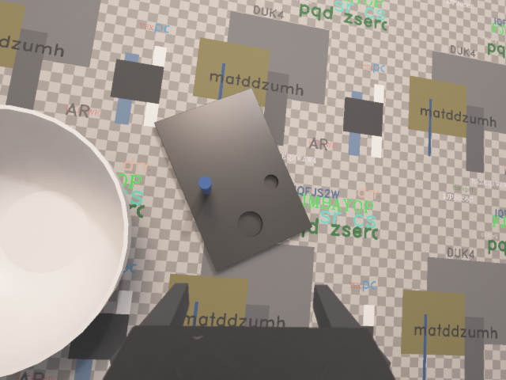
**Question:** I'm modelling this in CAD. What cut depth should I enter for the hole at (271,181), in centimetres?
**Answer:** 0.7

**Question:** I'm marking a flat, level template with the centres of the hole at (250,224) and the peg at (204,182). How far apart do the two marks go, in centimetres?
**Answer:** 5.9

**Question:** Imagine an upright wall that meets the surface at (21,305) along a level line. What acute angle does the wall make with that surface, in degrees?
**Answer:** 50

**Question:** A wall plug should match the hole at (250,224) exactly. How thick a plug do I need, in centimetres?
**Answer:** 2.7

